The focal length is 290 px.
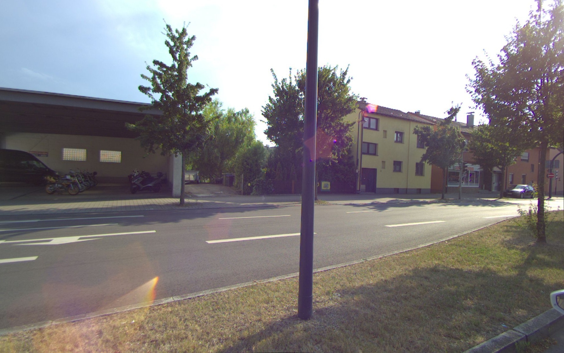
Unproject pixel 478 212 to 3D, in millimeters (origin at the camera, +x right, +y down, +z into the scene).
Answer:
(9220, 1522, 13705)

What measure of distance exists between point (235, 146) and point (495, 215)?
2149cm

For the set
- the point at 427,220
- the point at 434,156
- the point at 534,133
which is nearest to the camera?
the point at 534,133

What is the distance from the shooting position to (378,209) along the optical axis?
14.0m

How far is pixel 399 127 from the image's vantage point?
2811 centimetres

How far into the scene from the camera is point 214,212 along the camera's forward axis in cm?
1142

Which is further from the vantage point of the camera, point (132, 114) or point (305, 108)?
point (132, 114)

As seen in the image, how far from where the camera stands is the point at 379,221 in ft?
32.8

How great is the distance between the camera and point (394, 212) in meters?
12.6

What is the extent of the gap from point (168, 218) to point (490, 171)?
41.5 metres

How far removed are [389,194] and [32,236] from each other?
23.3 metres

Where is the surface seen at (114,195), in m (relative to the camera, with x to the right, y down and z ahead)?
(-9.45, 0.88, 16.14)

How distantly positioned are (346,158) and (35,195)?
69.0 ft

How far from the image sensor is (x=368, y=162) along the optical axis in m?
26.2

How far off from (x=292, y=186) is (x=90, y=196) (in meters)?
13.0

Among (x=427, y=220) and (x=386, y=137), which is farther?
(x=386, y=137)

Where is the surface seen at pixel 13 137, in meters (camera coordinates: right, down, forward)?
(-26.79, -3.88, 28.62)

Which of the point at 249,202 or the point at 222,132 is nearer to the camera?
the point at 249,202

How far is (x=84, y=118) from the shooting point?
849 inches

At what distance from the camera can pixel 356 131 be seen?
82.4 ft

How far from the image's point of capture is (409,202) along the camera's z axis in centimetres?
1856

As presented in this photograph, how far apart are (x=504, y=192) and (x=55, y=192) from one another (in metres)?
40.8

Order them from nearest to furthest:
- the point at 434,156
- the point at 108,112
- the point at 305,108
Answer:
the point at 305,108
the point at 108,112
the point at 434,156
